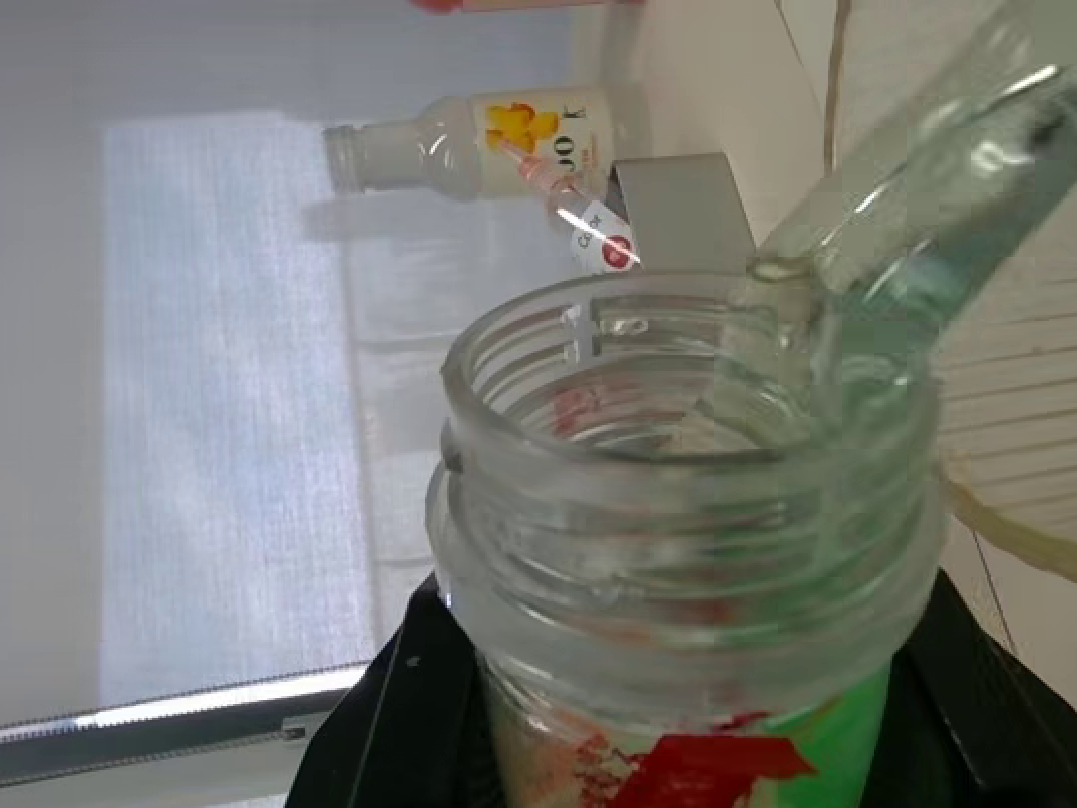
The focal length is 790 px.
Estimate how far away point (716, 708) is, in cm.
5.6
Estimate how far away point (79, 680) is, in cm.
67.1
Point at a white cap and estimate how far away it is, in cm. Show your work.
Location: (370, 159)
Edges: (328, 162), (422, 152)
Size in pixels = √((422 - 328)² + (162 - 152)²) = 95 px
True size ≈ 5.8 cm
Depth = focal length · true size / size in pixels = 790 · 5.8 / 95 = 48.2 cm
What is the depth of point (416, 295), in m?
0.819
